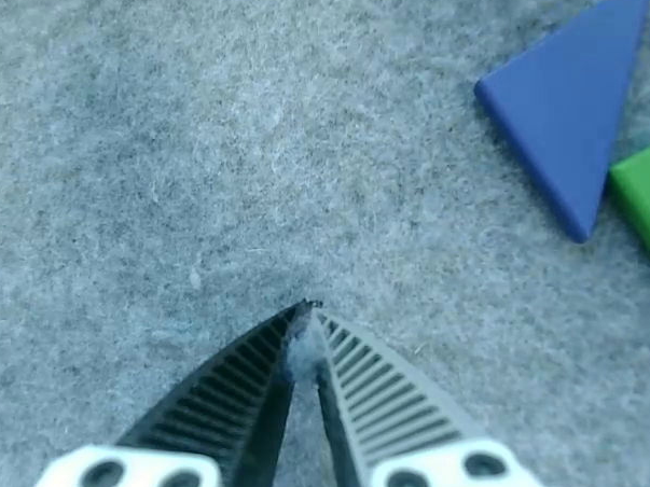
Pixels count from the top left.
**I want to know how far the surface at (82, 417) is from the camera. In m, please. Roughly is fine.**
0.15

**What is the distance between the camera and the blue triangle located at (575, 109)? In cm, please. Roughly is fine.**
11

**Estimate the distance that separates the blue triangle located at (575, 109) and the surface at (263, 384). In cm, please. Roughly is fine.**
9

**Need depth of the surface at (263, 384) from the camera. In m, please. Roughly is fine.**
0.10

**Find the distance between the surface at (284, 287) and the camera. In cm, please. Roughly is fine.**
13

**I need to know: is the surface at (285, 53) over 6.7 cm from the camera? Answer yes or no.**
yes

